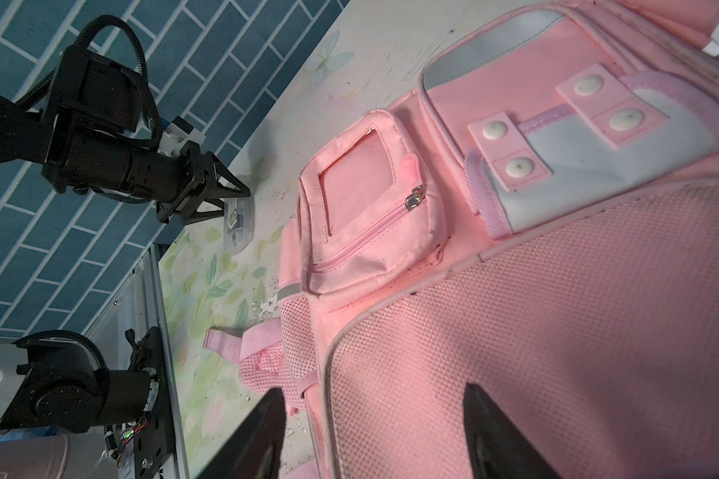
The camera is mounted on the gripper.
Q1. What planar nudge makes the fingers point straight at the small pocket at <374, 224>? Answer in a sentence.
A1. The gripper is lined up with the small pocket at <374, 224> once it moves 7 mm right and 2 mm up.

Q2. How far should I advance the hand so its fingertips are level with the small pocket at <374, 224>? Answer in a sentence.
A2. The remaining forward travel before the fingers are even with the small pocket at <374, 224> is 126 mm.

